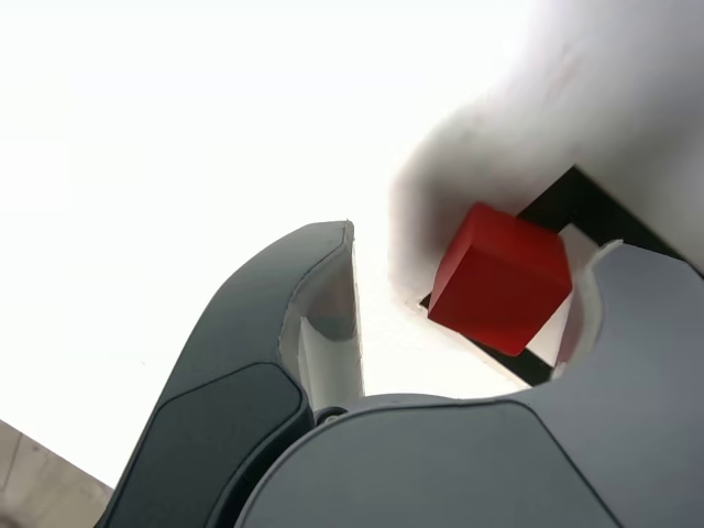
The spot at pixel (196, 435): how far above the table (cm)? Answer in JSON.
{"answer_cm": 14.7}
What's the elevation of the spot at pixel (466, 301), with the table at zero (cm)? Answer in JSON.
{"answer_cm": 4.1}
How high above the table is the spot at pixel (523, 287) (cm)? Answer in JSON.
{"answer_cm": 4.1}
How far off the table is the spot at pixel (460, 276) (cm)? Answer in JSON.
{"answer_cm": 4.1}
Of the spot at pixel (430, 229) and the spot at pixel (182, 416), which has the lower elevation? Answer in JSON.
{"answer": "spot at pixel (430, 229)"}
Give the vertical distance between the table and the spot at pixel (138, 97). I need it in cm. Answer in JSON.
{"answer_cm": 0.0}
